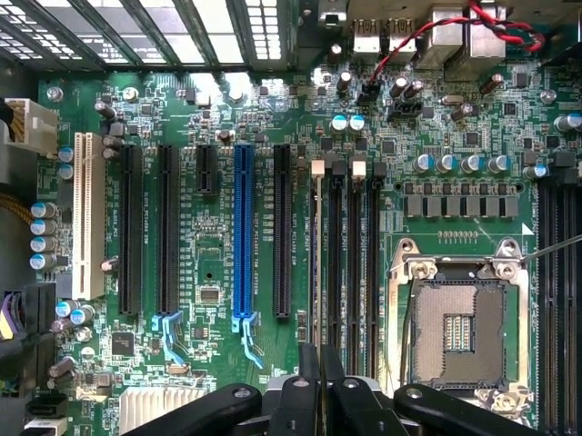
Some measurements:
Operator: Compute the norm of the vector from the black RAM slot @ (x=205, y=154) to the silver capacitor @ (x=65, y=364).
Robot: Approximately 135 mm.
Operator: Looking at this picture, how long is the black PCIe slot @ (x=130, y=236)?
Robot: It's 89 mm long.
